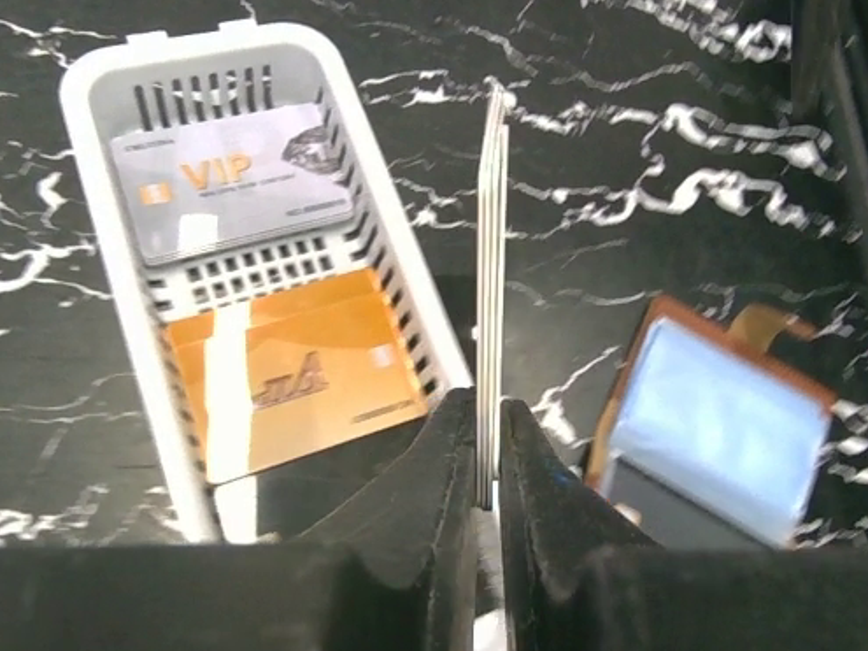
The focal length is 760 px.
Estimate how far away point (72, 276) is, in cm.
29.6
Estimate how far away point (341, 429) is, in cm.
29.3
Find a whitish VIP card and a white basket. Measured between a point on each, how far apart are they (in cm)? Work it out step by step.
Whitish VIP card: pixel (230, 183), depth ≈ 31.2 cm
White basket: pixel (153, 83), depth ≈ 30.2 cm
Offset in the image plane ≈ 4.7 cm
Depth offset = 31.2 - 30.2 = 1.0 cm
Total distance = √(offset in the image plane² + depth offset²) = √(4.7² + 1.0²) = 4.8 cm
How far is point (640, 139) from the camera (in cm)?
39.7
